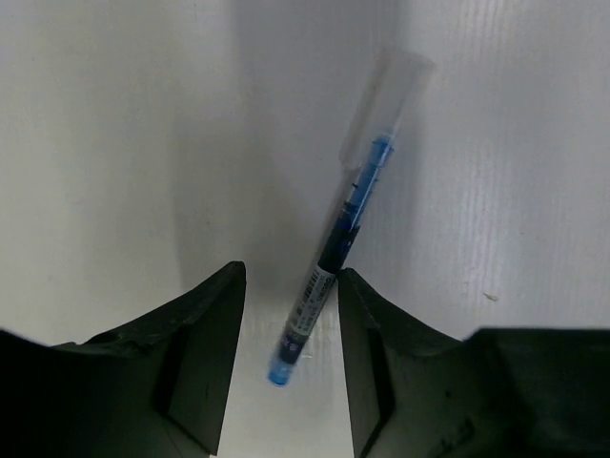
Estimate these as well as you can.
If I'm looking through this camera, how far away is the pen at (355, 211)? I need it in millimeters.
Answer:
148 millimeters
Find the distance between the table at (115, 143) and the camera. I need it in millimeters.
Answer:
142 millimeters
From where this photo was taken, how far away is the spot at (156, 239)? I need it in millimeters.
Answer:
152 millimeters
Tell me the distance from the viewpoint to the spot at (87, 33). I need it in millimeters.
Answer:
132 millimeters
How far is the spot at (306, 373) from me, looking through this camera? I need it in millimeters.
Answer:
169 millimeters
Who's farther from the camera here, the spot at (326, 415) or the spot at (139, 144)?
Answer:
The spot at (326, 415)
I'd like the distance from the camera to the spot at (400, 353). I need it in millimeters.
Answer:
64 millimeters
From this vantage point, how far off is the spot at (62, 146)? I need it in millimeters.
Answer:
143 millimeters
